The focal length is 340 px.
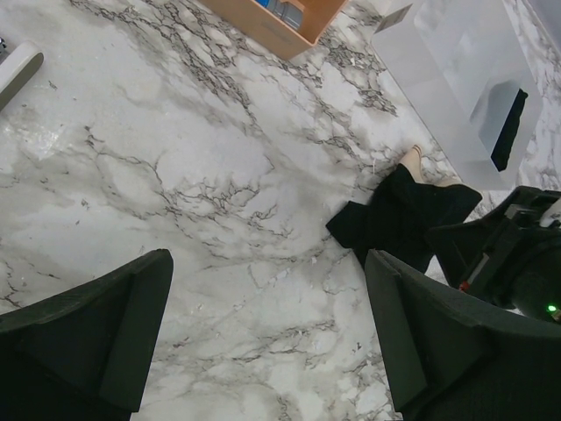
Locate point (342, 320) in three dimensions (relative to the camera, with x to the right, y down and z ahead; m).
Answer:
(0.068, 0.122, 0.394)

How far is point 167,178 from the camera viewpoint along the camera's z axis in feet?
0.906

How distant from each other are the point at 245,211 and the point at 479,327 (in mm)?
263

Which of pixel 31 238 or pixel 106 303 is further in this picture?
pixel 31 238

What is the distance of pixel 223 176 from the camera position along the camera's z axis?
0.995 ft

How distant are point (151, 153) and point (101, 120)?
0.041 metres

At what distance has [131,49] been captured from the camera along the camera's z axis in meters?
0.255

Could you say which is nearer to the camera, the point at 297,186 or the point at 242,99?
the point at 242,99

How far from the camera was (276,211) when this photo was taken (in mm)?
336

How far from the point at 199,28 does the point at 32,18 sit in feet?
0.376

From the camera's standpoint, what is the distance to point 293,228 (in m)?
0.348

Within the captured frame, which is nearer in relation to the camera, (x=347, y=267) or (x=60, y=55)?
(x=60, y=55)

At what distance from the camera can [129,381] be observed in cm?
10.6

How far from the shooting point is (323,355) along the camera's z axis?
0.382 m

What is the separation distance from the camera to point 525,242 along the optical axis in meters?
0.227

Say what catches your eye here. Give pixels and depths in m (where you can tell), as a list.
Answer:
- white-and-grey marbled table (176, 158): 0.279 m
- pale sheet (447, 79)

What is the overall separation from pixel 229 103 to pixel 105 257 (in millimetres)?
162

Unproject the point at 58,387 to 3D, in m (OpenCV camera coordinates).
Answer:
(-0.049, 0.037, 0.073)
